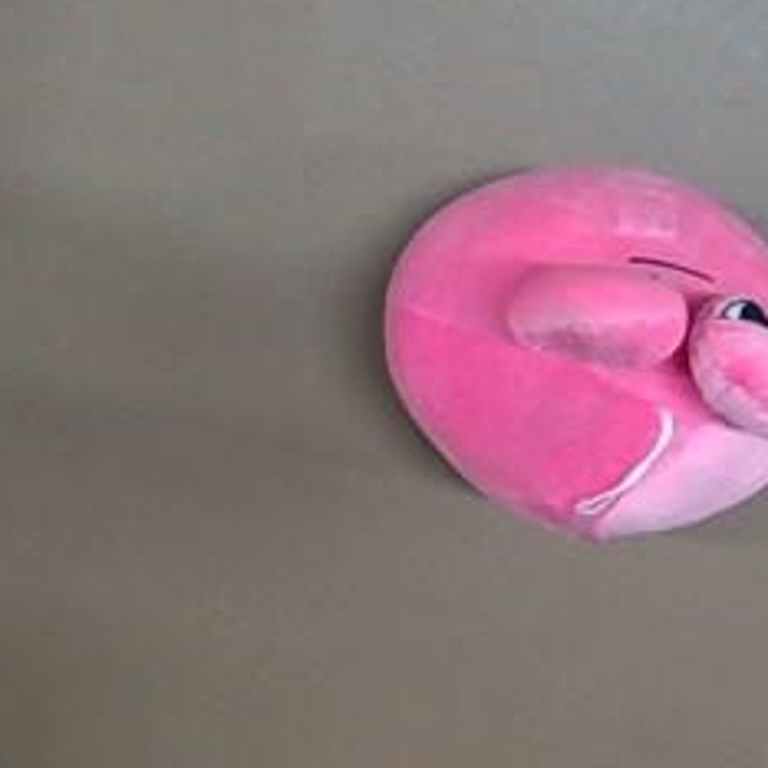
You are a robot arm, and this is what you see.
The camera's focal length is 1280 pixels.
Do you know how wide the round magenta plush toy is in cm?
17.0 cm
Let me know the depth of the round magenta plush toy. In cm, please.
43.3 cm
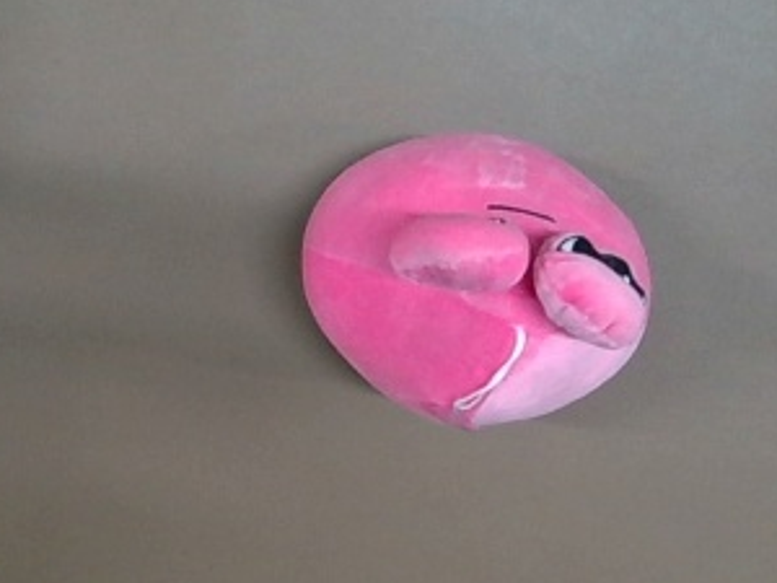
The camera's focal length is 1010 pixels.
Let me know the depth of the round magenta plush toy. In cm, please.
42.7 cm
